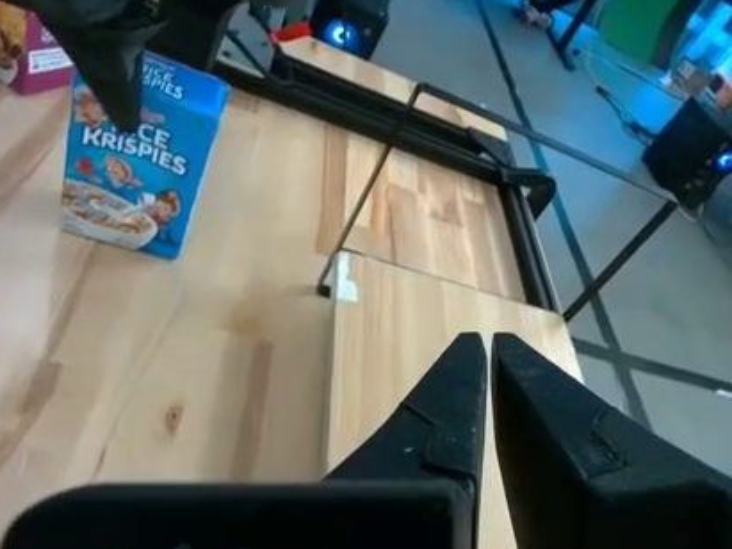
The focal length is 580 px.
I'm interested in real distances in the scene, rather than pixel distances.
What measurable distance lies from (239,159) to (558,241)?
214.1 cm

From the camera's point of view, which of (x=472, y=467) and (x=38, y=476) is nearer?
(x=472, y=467)

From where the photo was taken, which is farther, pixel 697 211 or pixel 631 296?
pixel 697 211

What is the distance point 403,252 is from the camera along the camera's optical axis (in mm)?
516

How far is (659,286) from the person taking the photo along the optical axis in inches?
98.15

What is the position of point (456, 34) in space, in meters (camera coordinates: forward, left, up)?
(3.750, -0.602, 1.584)

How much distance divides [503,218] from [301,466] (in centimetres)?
38.4

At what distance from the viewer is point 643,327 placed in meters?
2.201

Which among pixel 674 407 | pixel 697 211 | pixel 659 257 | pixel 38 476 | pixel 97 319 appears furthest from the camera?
pixel 697 211

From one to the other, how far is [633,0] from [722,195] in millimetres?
1735

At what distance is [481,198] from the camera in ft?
2.089

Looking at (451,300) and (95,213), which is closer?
(95,213)

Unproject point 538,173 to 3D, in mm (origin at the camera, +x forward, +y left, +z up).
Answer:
(658, -203, 118)

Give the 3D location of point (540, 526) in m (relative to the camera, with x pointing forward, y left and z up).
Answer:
(0.072, -0.022, -0.032)

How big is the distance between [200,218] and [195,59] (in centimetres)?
12.4

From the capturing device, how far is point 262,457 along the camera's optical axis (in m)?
0.337

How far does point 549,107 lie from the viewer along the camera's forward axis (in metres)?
3.519

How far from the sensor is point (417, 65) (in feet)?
10.182

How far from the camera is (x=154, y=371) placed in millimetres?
349

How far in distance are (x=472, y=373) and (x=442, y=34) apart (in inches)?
153.05

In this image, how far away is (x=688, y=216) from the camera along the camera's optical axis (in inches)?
124.95

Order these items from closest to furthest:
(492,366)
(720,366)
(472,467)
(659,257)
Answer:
(472,467) < (492,366) < (720,366) < (659,257)

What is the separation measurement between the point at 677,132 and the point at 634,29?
141.6cm
